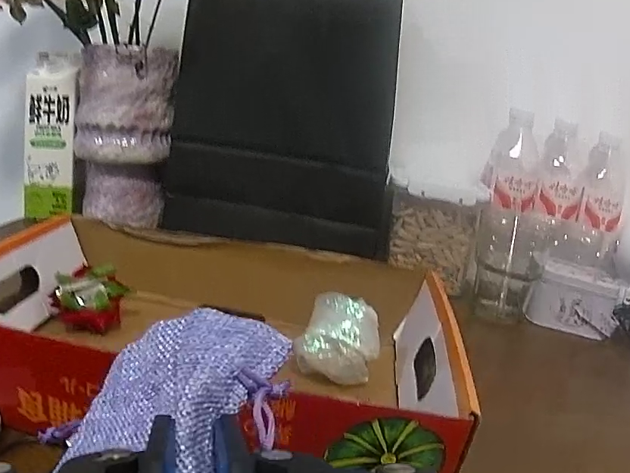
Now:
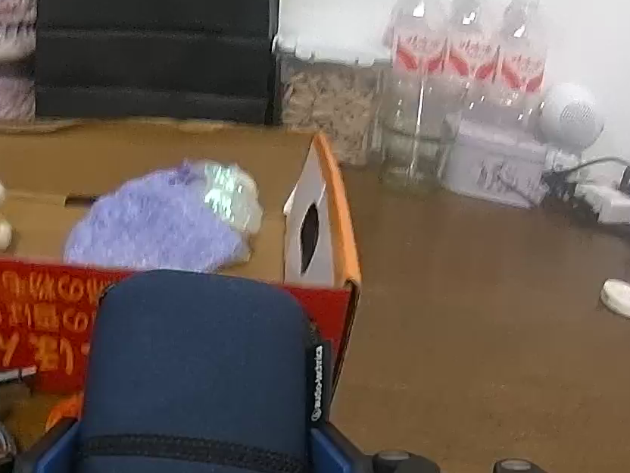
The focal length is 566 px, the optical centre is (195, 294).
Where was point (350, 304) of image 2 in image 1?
[471, 432]
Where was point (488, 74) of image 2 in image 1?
[572, 214]
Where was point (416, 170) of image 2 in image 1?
[504, 302]
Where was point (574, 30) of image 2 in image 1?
out of view
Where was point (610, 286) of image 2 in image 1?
out of view
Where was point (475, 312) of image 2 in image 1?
[551, 437]
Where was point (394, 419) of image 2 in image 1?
out of view
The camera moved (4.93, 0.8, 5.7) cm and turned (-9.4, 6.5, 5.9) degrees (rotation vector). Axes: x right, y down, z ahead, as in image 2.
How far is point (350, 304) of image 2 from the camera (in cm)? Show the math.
Same point in image 1: (471, 432)
Lens distortion: too large to triangulate
Depth by eye ≈ 20.6 cm
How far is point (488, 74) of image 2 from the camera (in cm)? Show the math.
Same point in image 1: (572, 214)
Lens distortion: too large to triangulate
Depth by eye ≈ 52.9 cm
